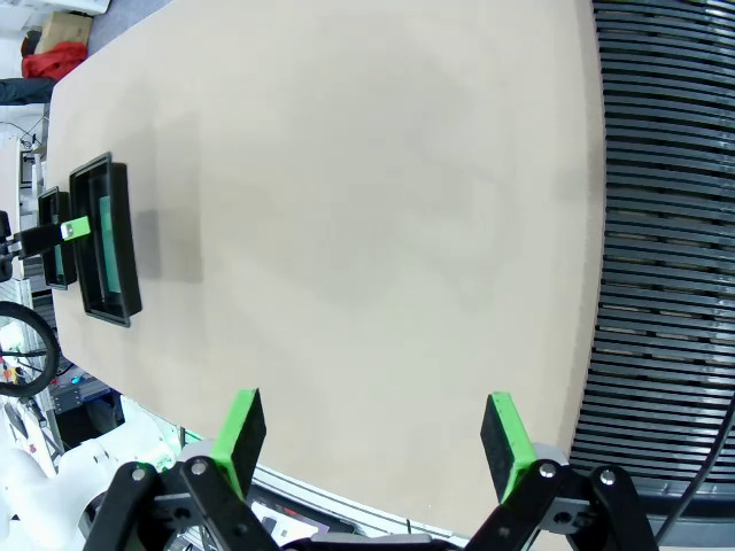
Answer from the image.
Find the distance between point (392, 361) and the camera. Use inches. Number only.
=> 13.8
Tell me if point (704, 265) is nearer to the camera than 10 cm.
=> no
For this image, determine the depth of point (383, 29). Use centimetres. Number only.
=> 30.2
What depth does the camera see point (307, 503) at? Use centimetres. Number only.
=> 62.8
